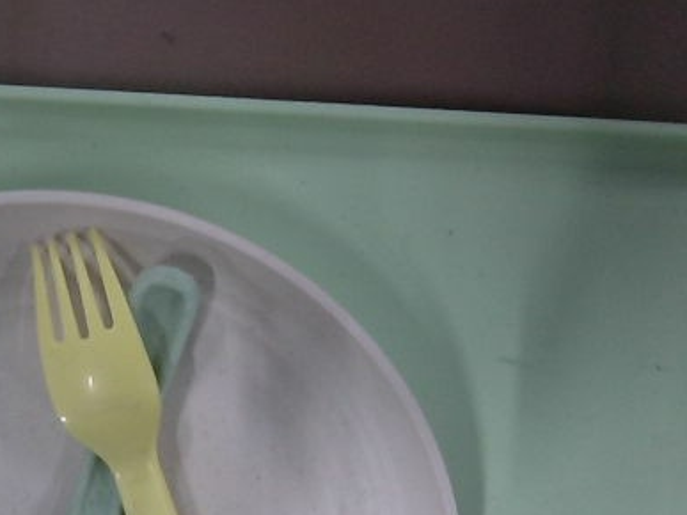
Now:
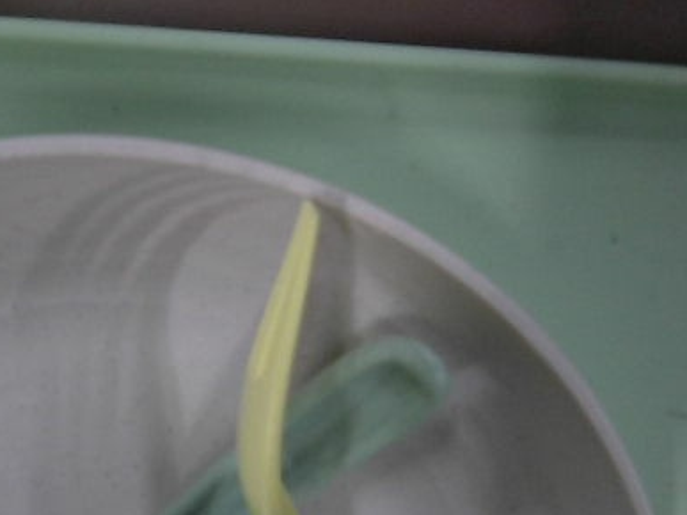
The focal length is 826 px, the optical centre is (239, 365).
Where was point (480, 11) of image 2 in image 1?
[344, 73]
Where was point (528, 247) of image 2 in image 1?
[385, 238]
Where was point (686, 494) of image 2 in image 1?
[513, 420]
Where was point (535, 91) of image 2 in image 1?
[383, 128]
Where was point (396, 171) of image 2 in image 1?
[288, 185]
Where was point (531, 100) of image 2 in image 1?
[382, 134]
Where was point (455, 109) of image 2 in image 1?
[328, 141]
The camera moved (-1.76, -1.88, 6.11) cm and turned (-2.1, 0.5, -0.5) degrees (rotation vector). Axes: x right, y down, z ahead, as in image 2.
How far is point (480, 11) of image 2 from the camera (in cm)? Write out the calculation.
In image 1: (344, 73)
Lens distortion: small
Corrected for the turn = (344, 73) rotated by (2.1, -0.5, 0.5) degrees = (341, 40)
Parallax in x = 341 − 480 = -139 px
Pixels from centre = 341 − 239 = 102 px
Depth = (focal length × move right − pixels from centre × move ahead) / parallax = (826 × (-1.76) − 102 × 6.11) / (-139) = (-1453.76 − 623.22) / (-139) = -2076.98 / (-139) = 14.9 cm
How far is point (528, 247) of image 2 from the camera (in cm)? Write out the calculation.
In image 1: (385, 238)
Lens distortion: small
Corrected for the turn = (385, 238) rotated by (2.1, -0.5, 0.5) degrees = (380, 208)
Parallax in x = 380 − 528 = -148 px
Pixels from centre = 380 − 239 = 141 px
Depth = (focal length × move right − pixels from centre × move ahead) / parallax = (826 × (-1.76) − 141 × 6.11) / (-148) = (-1453.76 − 861.51) / (-148) = -2315.27 / (-148) = 15.6 cm
